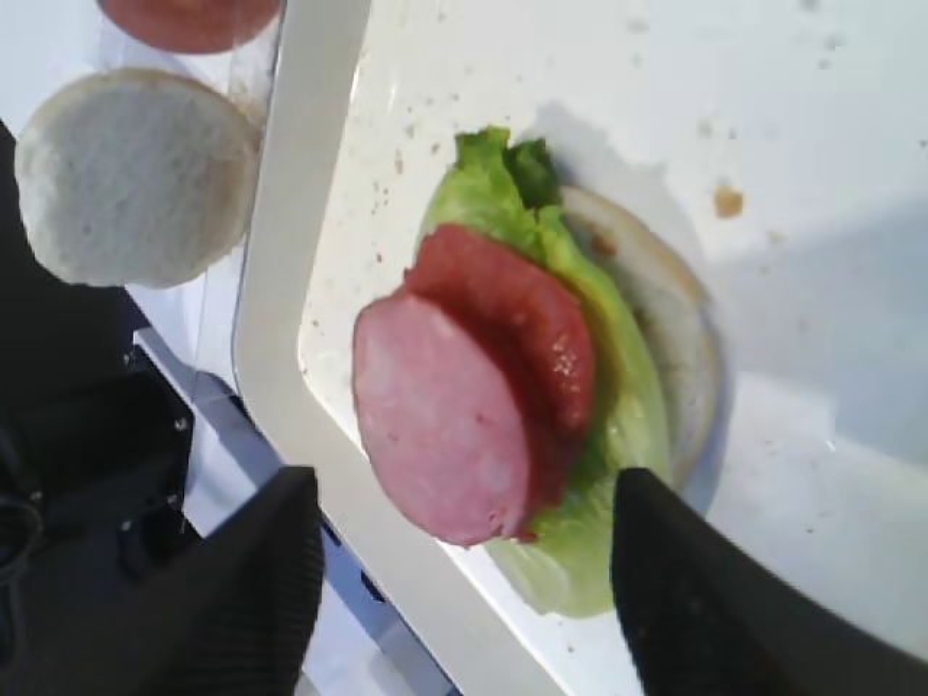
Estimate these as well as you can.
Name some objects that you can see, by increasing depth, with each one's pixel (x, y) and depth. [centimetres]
- white tray: [780, 148]; 14.4 cm
- red tomato slice: [515, 305]; 15.8 cm
- round bread slice: [674, 312]; 15.9 cm
- green lettuce leaf: [512, 196]; 16.1 cm
- pink ham slice: [447, 435]; 16.9 cm
- round bread slice: [128, 176]; 24.8 cm

